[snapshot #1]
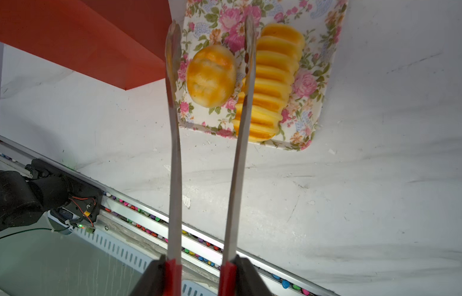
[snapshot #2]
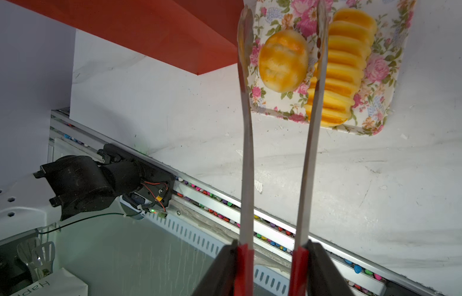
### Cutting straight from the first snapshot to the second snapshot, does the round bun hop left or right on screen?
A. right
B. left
A.

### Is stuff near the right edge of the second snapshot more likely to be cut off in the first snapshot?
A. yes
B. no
B.

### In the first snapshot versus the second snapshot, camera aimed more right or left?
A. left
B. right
B.

